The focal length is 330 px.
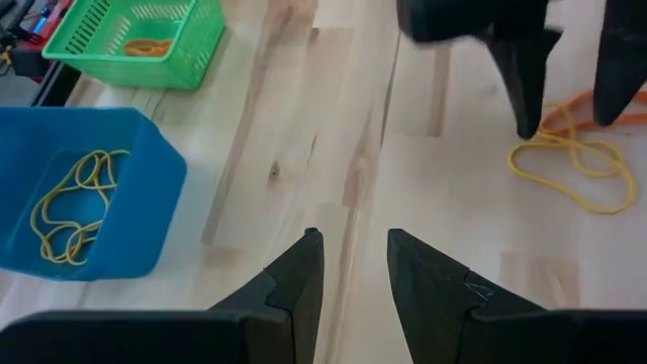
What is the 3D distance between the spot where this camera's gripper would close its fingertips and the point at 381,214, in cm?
13.0

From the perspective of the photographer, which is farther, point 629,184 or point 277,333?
point 629,184

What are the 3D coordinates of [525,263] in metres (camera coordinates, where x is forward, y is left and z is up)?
(0.204, -0.125, -0.049)

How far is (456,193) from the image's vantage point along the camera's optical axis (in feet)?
0.753

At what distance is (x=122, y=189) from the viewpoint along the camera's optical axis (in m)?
0.220

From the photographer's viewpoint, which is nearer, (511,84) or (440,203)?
(511,84)

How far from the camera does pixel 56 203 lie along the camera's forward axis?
309 millimetres

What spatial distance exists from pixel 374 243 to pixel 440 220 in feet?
0.156

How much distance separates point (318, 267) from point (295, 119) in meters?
0.216

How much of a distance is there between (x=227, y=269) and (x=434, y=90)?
0.215 metres

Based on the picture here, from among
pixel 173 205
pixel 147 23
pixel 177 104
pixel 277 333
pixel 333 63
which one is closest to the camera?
pixel 277 333

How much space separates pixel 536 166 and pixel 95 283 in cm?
35.4

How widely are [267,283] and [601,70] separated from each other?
0.235 meters

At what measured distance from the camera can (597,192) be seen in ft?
0.684

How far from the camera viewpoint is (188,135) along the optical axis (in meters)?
0.305

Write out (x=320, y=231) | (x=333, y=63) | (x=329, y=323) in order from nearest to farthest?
(x=329, y=323) → (x=320, y=231) → (x=333, y=63)

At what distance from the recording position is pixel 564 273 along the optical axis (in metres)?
0.197

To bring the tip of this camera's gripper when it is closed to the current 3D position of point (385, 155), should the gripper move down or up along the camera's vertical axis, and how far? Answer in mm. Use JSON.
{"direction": "up", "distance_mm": 42}

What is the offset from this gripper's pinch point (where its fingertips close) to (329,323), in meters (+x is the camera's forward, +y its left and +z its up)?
(0.108, 0.008, -0.073)

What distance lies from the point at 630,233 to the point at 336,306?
0.187m

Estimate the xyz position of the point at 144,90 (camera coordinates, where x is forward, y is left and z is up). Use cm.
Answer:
(34.2, 19.2, 10.0)

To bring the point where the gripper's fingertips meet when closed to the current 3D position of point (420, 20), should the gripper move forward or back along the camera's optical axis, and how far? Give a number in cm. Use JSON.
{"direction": "forward", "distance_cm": 4.1}

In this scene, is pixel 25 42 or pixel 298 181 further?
pixel 25 42

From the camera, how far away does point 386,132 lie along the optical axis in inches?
10.20

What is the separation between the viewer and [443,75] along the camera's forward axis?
266 millimetres

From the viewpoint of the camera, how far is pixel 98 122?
0.877 ft

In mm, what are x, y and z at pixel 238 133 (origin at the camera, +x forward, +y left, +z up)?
(293, 79, 46)
